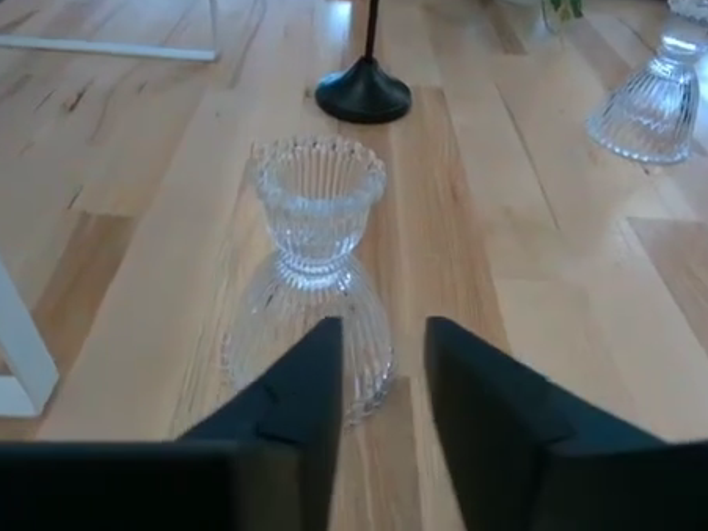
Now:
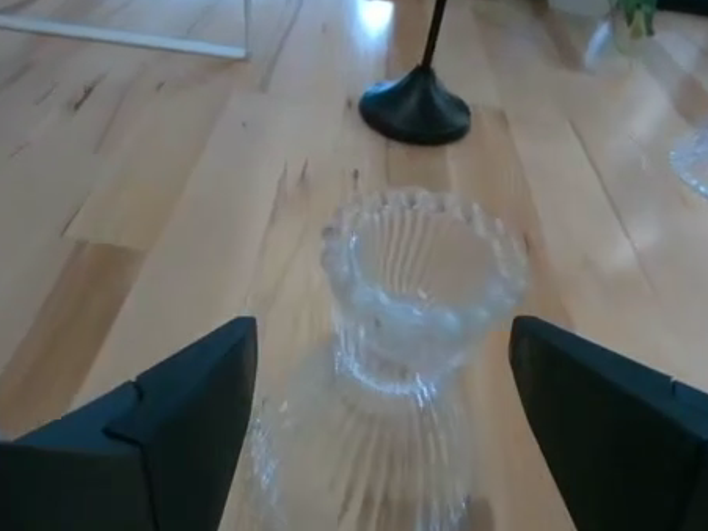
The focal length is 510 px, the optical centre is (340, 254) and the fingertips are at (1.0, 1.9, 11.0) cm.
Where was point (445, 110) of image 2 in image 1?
[388, 93]
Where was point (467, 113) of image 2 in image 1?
[407, 94]
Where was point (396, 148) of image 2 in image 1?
[347, 128]
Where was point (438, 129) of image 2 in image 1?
[382, 109]
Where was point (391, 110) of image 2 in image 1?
[342, 96]
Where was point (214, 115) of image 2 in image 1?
[190, 110]
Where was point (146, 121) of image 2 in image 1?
[132, 118]
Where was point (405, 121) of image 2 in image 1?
[354, 105]
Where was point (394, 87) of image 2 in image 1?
[344, 76]
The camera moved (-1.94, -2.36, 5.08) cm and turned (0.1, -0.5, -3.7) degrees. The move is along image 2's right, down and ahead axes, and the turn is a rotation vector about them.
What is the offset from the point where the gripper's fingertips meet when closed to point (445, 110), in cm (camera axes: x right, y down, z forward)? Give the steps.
In image 1: (388, 93)
Lens distortion: small
Corrected for the turn = (388, 93) rotated by (-0.1, 0.5, 3.7) degrees = (403, 97)
Disparity in x = 403 - 445 = -42 px
Pixels from centre = 403 - 340 = 63 px
Depth = (focal length × move right - pixels from centre × move ahead) / disparity = (510 × (-1.94) - 63 × 5.08) / (-42) = (-989.4 - 320.04) / (-42) = -1309.44 / (-42) = 31.2 cm
Right of the camera = (x - centre x) × depth / focal length = (445 - 340) × 31.2 / 510 = 6.4 cm
Down from the camera = (y - centre y) × depth / focal length = (110 - 254) × 31.2 / 510 = -8.8 cm
Offset = (right, down, depth) - fingertips = (6.4, -8.8, 31.2) - (1.0, 1.9, 11.0) = (5.4, -10.7, 20.2) cm
Is that point where the fingertips would close? no
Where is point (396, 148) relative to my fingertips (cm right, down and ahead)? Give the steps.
In image 1: (347, 128)
Lens distortion: small
Corrected for the turn = (347, 128) rotated by (-0.1, 0.5, 3.7) degrees = (360, 130)
Disparity in x = 360 - 396 = -36 px
Pixels from centre = 360 - 340 = 20 px
Depth = (focal length × move right - pixels from centre × move ahead) / disparity = (510 × (-1.94) - 20 × 5.08) / (-36) = (-989.4 - 101.6) / (-36) = -1091 / (-36) = 30.3 cm
Right of the camera = (x - centre x) × depth / focal length = (396 - 340) × 30.3 / 510 = 3.3 cm
Down from the camera = (y - centre y) × depth / focal length = (148 - 254) × 30.3 / 510 = -6.3 cm
Offset = (right, down, depth) - fingertips = (3.3, -6.3, 30.3) - (1.0, 1.9, 11.0) = (2.3, -8.2, 19.3) cm
Is that point where the fingertips would close? no
